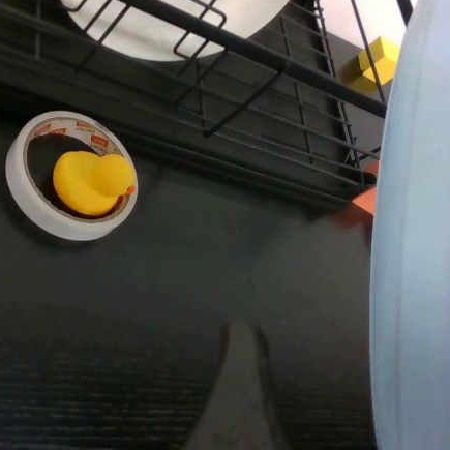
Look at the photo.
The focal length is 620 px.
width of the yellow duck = 57 mm
